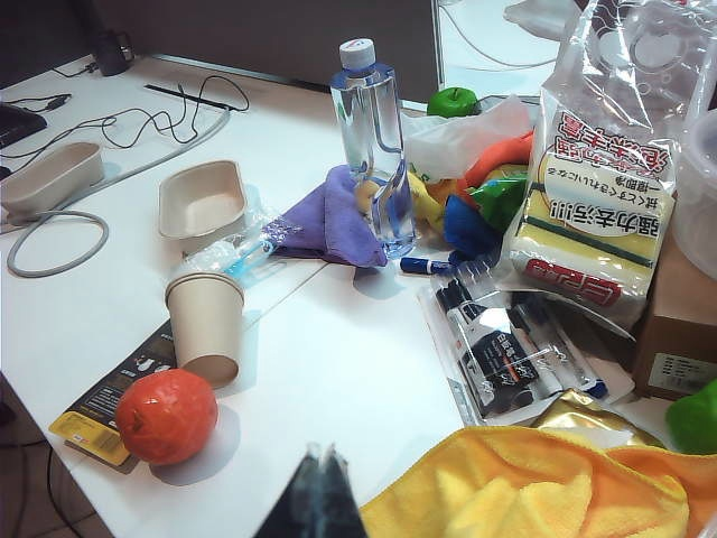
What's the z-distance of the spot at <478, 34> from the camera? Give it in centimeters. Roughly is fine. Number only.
111
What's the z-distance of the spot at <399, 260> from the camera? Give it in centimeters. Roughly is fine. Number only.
59
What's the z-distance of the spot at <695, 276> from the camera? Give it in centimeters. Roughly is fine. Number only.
38
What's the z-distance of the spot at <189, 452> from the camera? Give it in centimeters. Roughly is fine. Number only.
41
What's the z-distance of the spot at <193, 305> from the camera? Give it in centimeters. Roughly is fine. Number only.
49
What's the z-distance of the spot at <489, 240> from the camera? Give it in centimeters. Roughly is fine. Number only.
52
